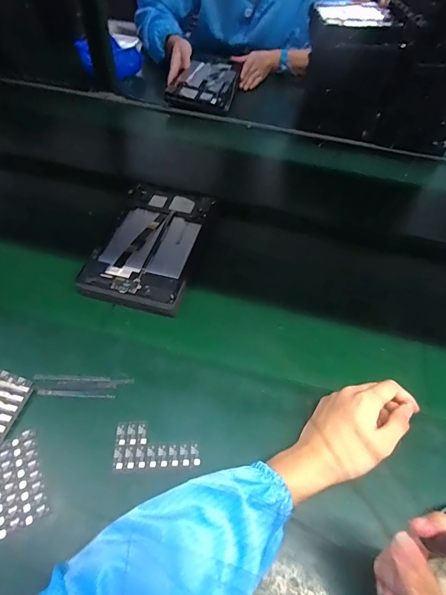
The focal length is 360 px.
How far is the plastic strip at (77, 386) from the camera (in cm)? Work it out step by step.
Edges: (32, 381), (132, 384)
True size ≈ 12.5 cm
Apparent size = √((132 - 32)² + (384 - 381)²) = 100 px
Depth = focal length · true size / apparent size = 360 · 12.5 / 100 = 45.0 cm
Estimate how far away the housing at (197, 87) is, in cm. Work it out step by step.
Edges: (165, 88), (236, 88)
True size ≈ 18.0 cm
Apparent size = 236 - 165 = 71 px
Depth = focal length · true size / apparent size = 360 · 18.0 / 71 = 91.3 cm
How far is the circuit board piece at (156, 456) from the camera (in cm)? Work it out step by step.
Edges: (114, 447), (198, 447)
True size ≈ 9.6 cm
Apparent size = 198 - 114 = 84 px
Depth = focal length · true size / apparent size = 360 · 9.6 / 84 = 41.1 cm
